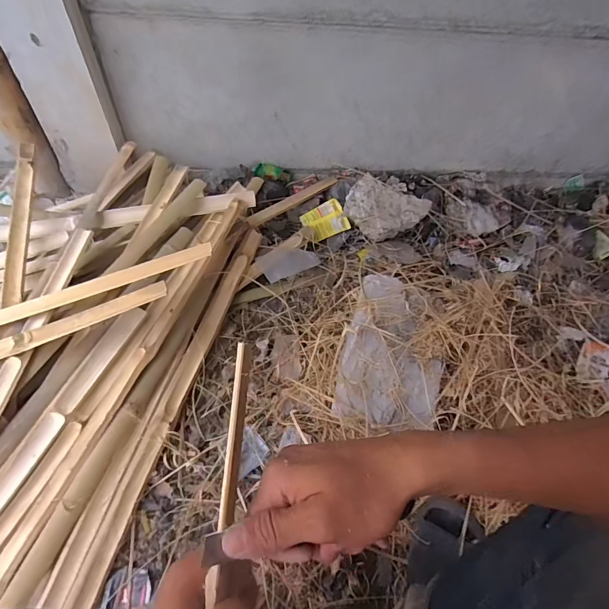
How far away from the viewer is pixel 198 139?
3.544 feet

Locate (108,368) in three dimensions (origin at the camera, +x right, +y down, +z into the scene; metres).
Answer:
(-0.374, 0.123, 0.735)

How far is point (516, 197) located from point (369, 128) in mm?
524

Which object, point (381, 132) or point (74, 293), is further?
point (381, 132)

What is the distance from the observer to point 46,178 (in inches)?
41.33

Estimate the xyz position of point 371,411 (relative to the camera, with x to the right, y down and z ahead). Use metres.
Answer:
(0.126, 0.203, 0.726)

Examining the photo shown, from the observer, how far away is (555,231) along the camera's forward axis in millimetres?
1149

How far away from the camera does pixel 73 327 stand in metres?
0.688

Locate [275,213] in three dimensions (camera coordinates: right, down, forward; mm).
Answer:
(-81, -251, 1059)

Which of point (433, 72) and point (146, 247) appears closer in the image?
point (146, 247)

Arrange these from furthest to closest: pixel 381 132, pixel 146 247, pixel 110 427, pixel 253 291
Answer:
pixel 381 132 > pixel 253 291 > pixel 146 247 > pixel 110 427

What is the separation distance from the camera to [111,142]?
3.317 ft

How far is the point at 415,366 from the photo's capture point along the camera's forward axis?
75.5 centimetres

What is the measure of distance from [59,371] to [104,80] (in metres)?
0.700

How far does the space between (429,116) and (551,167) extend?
447 mm

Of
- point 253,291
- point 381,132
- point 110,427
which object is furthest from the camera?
point 381,132

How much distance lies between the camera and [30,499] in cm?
63.1

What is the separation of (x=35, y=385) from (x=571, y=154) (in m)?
1.480

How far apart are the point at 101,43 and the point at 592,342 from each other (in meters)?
1.316

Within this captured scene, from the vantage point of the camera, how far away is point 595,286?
3.401 ft

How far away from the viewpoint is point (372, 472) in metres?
0.248

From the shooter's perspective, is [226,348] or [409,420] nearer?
[409,420]

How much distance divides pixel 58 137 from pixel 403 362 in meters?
1.016
